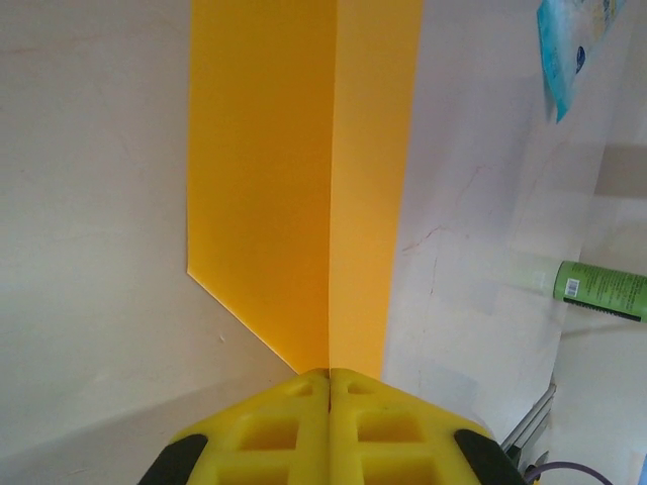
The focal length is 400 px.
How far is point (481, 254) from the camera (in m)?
0.263
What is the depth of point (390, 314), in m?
0.188
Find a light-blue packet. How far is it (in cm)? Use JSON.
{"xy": [571, 52], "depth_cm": 29.3}
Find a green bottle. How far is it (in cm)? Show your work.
Position in the image: (602, 291)
Edges: (599, 309), (607, 268)
Apparent size = √((607 - 599)² + (309 - 268)²) = 42 px
Real size ≈ 4.6 cm
Depth = focal length · real size / apparent size = 400 · 4.6 / 42 = 43.8 cm
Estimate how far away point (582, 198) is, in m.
0.485
